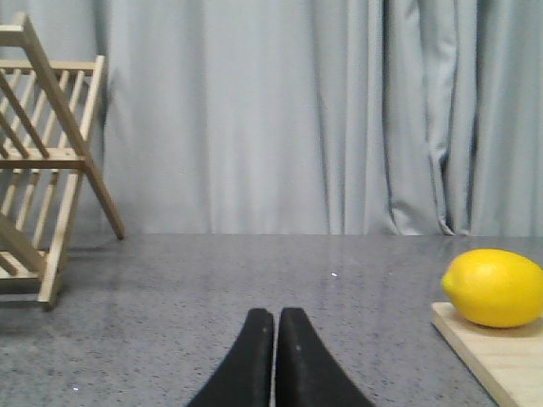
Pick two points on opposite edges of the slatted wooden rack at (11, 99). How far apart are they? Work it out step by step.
Actual size ≈ 24.3 cm
Edge pixels: (48, 60), (48, 308)
Apparent size = 308 − 60 = 248 px
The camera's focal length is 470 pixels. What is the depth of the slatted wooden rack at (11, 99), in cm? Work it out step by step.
Depth = focal length × actual size / apparent size = 470 × 24.3 / 248 = 46.1 cm
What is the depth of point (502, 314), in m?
0.375
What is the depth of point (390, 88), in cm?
74.2
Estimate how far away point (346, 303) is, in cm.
50.0
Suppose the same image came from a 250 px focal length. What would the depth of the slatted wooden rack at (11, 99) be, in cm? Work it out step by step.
Depth = focal length × actual size / apparent size = 250 × 24.3 / 248 = 24.5 cm
